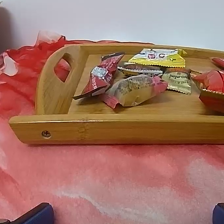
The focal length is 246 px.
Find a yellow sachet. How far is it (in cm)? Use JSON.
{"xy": [158, 58], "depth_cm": 31.1}
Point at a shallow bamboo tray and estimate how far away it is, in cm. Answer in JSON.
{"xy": [169, 133], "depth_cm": 19.7}
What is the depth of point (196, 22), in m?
0.541
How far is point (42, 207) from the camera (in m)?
0.127
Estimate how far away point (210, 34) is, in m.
0.561
